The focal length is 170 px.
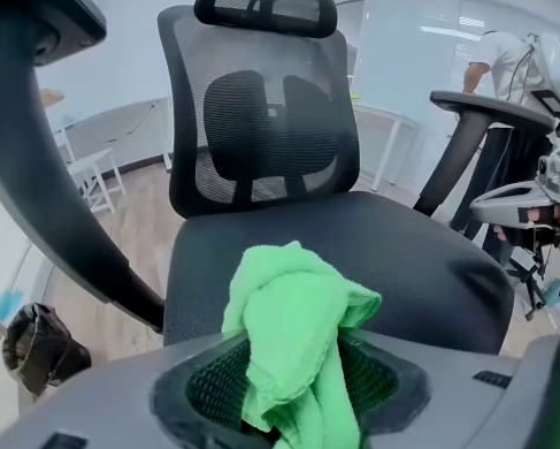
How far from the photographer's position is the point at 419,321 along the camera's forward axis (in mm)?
133

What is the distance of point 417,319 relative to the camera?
0.445ft

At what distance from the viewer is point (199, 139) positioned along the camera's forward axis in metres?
0.314

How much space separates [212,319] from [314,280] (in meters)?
0.115

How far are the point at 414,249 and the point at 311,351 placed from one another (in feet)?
0.824

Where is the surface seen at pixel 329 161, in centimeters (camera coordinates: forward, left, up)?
(44.3, -13.0, 17.0)

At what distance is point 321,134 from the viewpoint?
40.7cm

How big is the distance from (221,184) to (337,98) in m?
0.374

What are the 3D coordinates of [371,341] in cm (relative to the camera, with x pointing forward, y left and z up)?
(6.9, -4.7, -5.9)

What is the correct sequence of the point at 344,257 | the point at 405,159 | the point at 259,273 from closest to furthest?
the point at 259,273 < the point at 344,257 < the point at 405,159

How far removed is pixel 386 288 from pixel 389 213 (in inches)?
8.17

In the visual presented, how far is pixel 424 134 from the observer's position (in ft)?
4.930

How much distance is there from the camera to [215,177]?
358 mm

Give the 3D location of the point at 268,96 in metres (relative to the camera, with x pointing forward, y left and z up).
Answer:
(0.349, 0.030, 0.289)

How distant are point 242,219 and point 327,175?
28.0 cm

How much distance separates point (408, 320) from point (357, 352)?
0.124 meters

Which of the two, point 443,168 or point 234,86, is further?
point 234,86

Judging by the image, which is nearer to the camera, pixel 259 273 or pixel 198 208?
pixel 259 273

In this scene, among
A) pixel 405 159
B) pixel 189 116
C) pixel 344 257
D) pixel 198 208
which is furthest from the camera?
pixel 405 159

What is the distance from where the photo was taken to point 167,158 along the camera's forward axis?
2093 millimetres

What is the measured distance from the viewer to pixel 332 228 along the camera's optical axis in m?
0.289

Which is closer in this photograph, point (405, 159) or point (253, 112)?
point (253, 112)

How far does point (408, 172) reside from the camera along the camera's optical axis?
1810 millimetres
